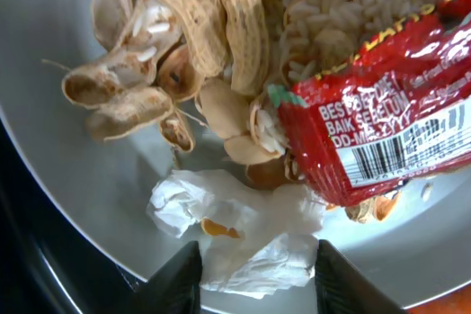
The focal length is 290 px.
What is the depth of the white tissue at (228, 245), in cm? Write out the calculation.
Actual size ≈ 3.4 cm
Opposite edges: (220, 291), (240, 183)
Apparent size = √((240 − 220)² + (291 − 183)²) = 110 px
Distance from the camera = focal length × actual size ÷ apparent size = 290 × 3.4 ÷ 110 = 9.0 cm
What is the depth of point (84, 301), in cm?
10.6
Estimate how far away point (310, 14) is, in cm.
7.0
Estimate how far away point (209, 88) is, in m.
0.083
